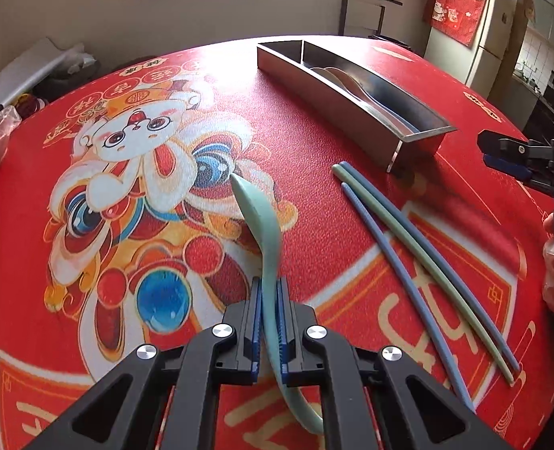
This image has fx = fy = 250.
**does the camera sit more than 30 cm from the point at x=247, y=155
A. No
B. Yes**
A. No

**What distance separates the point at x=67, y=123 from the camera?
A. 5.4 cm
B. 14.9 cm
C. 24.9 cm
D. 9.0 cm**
C. 24.9 cm

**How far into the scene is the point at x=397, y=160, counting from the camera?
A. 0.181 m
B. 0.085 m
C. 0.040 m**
A. 0.181 m

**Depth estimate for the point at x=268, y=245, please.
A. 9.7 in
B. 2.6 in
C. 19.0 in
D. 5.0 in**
D. 5.0 in

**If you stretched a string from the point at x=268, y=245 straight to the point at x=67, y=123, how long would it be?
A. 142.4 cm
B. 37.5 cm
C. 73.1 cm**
B. 37.5 cm

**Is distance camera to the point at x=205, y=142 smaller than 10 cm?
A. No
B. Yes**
A. No

